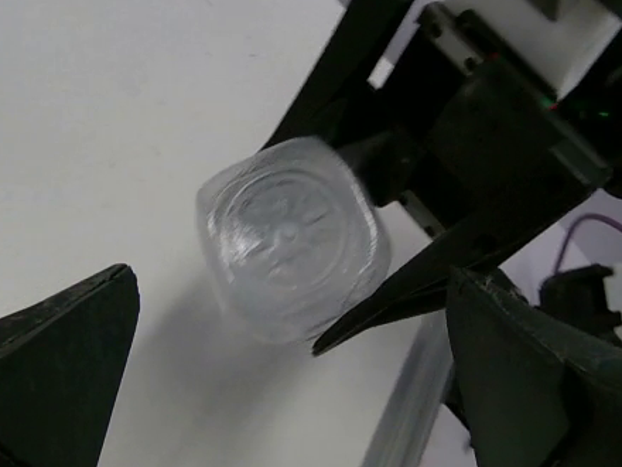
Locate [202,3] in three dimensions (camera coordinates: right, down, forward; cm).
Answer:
(-10.3, -21.8, 51.8)

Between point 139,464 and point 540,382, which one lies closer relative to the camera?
point 540,382

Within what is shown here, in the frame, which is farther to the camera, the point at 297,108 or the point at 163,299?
the point at 163,299

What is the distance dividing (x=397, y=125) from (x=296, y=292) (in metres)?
0.10

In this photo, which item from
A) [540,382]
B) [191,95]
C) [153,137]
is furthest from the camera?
[191,95]

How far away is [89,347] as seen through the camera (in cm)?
12.0

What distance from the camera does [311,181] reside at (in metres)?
0.21

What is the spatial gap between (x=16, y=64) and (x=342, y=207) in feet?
0.97

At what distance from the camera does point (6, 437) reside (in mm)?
88

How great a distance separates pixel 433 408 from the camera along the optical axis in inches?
20.01

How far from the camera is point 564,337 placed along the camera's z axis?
3.74 inches

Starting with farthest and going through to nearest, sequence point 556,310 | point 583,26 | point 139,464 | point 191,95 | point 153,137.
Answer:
1. point 556,310
2. point 191,95
3. point 153,137
4. point 139,464
5. point 583,26

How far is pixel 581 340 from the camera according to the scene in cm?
9.4

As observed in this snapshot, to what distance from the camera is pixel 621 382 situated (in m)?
0.07

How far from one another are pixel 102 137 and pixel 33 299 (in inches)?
5.10

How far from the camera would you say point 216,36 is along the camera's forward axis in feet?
1.68

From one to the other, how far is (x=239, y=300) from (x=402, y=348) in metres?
0.34

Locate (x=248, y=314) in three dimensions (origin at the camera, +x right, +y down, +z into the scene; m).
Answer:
(-0.023, 0.030, 0.204)

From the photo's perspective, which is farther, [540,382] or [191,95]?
[191,95]

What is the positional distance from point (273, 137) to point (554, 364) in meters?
0.18

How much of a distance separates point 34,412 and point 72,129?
1.099ft

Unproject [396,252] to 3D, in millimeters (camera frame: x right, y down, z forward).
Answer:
(85, 19, 557)

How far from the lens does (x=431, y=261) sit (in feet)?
0.71
